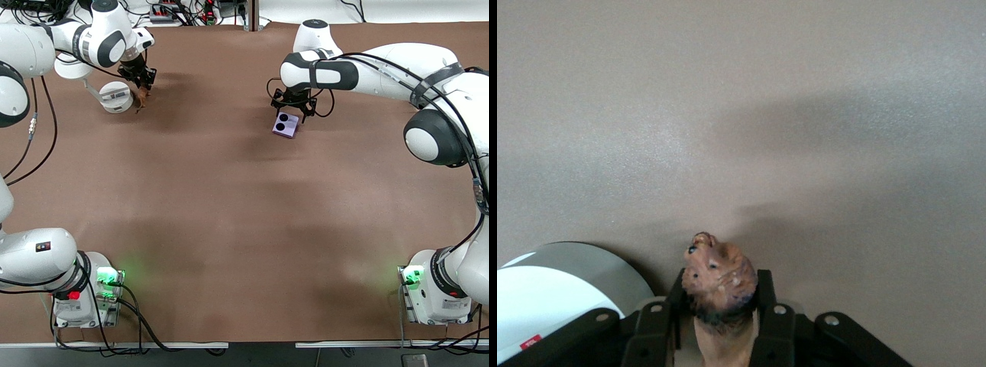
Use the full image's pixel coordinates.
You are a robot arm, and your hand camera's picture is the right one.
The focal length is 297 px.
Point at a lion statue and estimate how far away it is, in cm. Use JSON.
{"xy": [718, 278], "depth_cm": 12.5}
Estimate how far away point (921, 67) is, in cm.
16.8
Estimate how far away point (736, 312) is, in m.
0.125
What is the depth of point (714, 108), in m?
0.174
